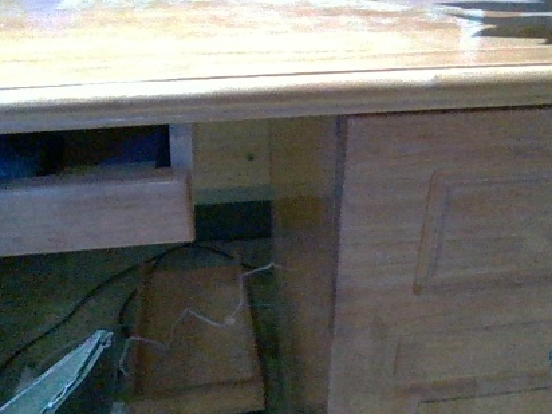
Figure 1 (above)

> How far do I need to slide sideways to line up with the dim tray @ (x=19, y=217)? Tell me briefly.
For the dim tray @ (x=19, y=217): 178 millimeters left.
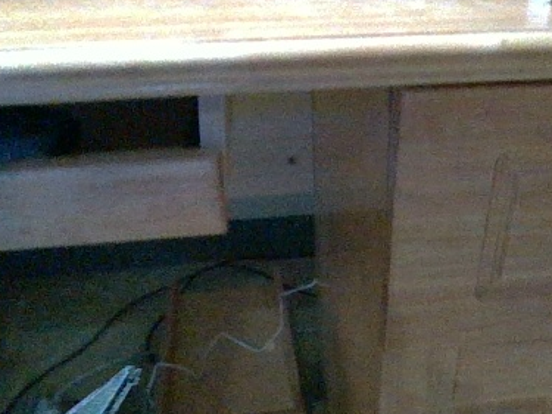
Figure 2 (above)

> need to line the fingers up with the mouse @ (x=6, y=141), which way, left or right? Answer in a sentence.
Pretty sure it's left.
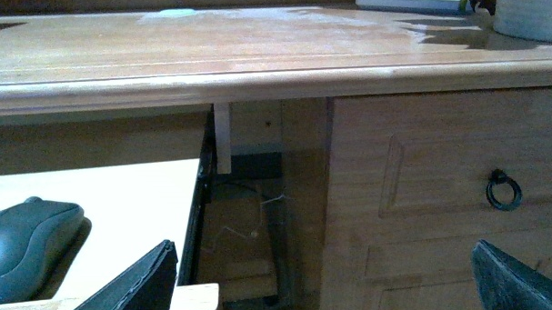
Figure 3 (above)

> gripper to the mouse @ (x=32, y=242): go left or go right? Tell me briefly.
Looks like left.
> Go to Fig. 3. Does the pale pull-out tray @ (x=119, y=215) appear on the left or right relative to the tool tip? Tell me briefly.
Left, as far as I can tell.
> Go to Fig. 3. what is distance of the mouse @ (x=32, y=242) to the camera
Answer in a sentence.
The mouse @ (x=32, y=242) sits about 205 millimeters away.
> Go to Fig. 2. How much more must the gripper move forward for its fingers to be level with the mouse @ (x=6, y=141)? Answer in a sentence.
It's 229 millimeters.
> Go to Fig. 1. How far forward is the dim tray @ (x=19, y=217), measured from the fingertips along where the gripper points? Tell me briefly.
220 millimeters from the fingertips.
